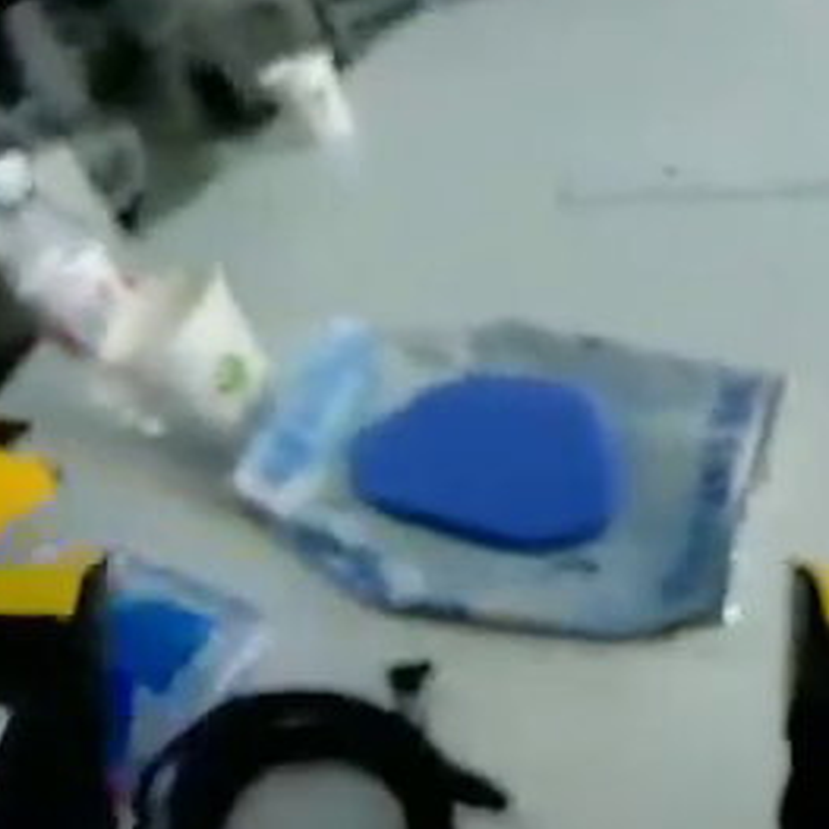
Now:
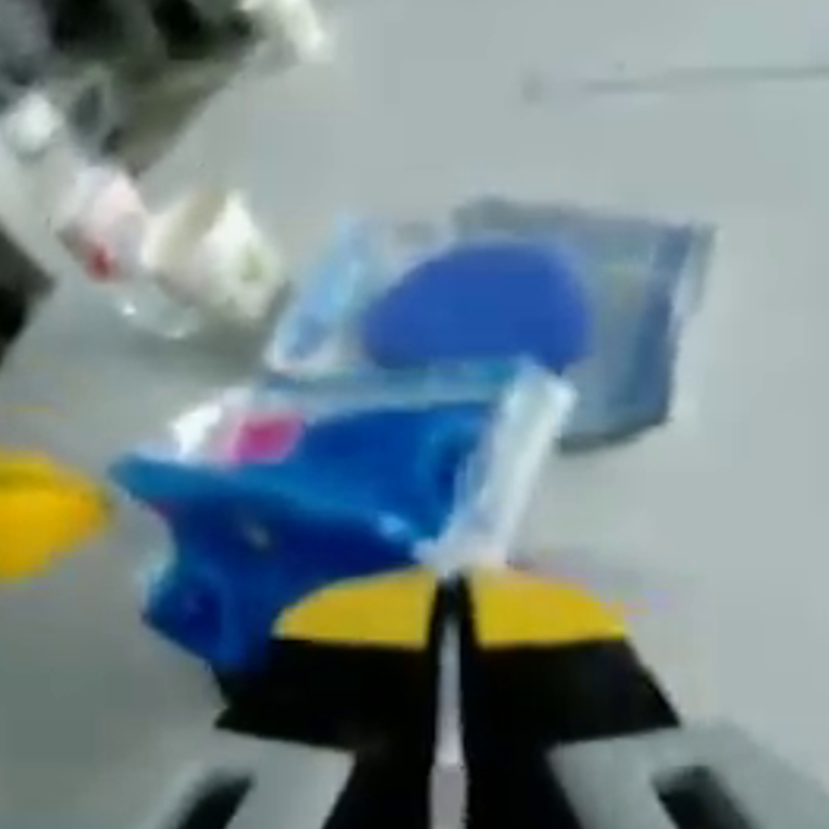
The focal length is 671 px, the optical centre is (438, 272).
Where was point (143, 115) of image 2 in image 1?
[166, 184]
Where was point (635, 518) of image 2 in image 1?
[659, 728]
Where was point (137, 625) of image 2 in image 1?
hidden
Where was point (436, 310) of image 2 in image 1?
[439, 449]
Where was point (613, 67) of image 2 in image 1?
[660, 176]
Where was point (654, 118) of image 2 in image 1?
[706, 236]
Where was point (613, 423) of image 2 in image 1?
[655, 620]
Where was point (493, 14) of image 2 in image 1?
[530, 110]
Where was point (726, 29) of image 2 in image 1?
[787, 139]
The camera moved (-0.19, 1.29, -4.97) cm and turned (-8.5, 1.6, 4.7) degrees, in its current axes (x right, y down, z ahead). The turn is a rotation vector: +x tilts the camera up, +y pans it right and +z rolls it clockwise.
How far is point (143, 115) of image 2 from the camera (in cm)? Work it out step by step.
Match in image 1: (166, 184)
Lens distortion: too large to triangulate
Depth ≈ 333.3 cm
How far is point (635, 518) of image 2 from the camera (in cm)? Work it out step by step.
Match in image 1: (659, 728)
Lens distortion: too large to triangulate
Depth ≈ 21.8 cm
